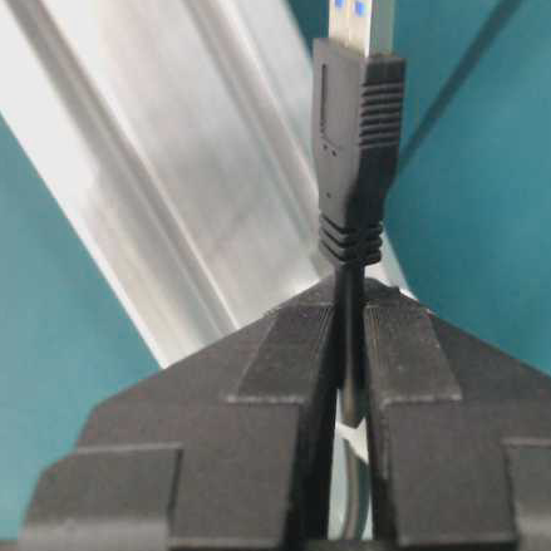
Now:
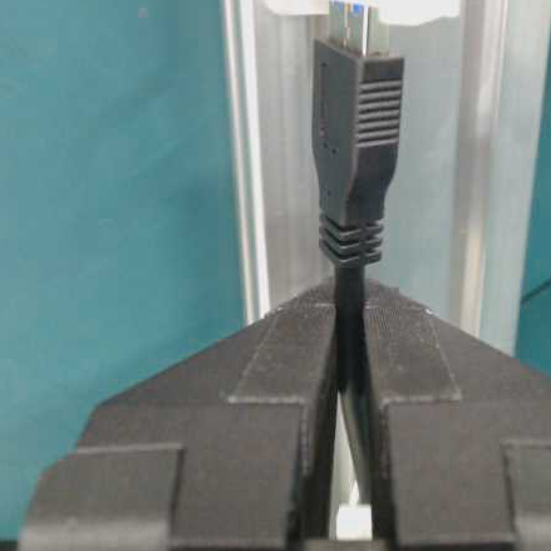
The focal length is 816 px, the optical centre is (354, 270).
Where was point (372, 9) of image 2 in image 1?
moved
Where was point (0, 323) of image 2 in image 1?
out of view
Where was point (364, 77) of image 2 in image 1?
moved
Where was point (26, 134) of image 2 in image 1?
out of view
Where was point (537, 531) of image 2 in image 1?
on the gripper
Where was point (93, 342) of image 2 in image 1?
out of view
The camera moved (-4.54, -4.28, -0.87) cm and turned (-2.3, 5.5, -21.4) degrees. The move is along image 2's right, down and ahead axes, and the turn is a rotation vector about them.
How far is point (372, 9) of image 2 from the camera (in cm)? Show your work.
Match in image 1: it moved, so can't triangulate
Depth by eye ≈ 12.5 cm
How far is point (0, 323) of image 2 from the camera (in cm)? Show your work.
Match in image 1: out of view, so can't triangulate
Depth by eye ≈ 18.9 cm
